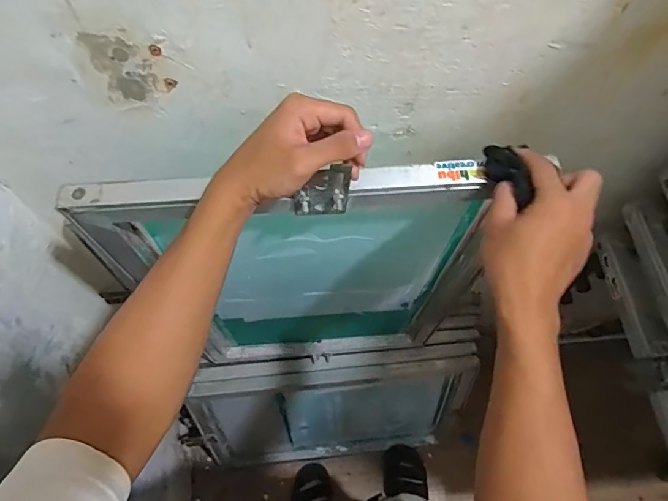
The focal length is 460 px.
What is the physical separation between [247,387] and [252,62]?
30.98 inches

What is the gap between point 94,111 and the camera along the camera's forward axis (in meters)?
0.504

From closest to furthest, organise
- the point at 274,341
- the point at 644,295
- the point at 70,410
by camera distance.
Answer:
the point at 70,410 → the point at 644,295 → the point at 274,341

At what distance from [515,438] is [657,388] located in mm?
406

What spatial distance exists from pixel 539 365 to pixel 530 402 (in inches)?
1.15

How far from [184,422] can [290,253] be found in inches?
34.52

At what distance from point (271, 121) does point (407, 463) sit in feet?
3.962

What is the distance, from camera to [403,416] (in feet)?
4.054

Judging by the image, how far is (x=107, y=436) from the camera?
1.089 feet

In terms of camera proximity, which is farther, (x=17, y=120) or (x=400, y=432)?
(x=400, y=432)

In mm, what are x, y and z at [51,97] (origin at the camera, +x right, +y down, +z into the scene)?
(-297, -161, 483)

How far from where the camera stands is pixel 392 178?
0.434 metres

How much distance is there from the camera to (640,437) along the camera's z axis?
1327 millimetres

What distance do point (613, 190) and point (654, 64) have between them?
24.3 centimetres

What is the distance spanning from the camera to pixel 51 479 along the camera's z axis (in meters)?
0.294

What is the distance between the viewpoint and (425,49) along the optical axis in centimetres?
45.8

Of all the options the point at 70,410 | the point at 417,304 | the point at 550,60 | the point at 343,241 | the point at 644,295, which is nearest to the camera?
the point at 70,410

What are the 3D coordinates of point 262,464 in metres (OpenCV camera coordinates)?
(-0.213, 0.639, 1.369)

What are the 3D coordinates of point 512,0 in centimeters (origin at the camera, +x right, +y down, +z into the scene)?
(16.4, -23.1, 42.4)

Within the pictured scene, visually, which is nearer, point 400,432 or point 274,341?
point 274,341

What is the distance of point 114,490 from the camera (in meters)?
0.312

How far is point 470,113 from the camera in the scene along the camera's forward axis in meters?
0.555

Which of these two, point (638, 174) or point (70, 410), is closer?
point (70, 410)
